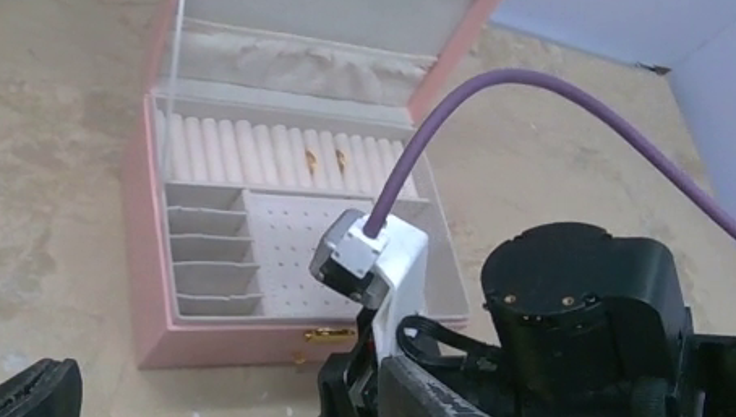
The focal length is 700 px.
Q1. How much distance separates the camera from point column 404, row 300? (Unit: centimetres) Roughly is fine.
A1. Approximately 35 cm

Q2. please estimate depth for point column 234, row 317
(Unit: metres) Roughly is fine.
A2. Approximately 0.41 m

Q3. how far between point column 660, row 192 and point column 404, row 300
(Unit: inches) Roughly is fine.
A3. Approximately 25 in

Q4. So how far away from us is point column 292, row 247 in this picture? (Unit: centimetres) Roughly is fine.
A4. Approximately 47 cm

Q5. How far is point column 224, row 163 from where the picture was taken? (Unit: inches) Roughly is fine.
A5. Approximately 19 in

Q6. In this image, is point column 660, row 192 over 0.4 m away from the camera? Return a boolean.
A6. True

